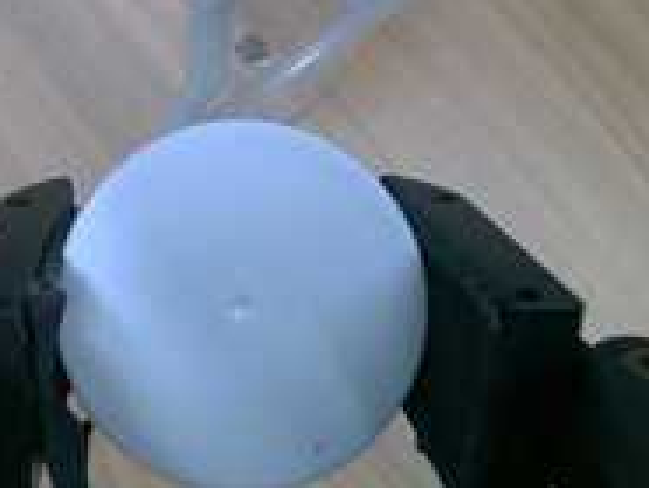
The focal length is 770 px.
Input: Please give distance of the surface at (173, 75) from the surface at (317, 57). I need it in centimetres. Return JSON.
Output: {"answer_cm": 5.2}
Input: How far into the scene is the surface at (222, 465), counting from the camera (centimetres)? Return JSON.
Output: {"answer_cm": 8.3}
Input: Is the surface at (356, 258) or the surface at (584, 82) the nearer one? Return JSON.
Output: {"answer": "surface at (356, 258)"}
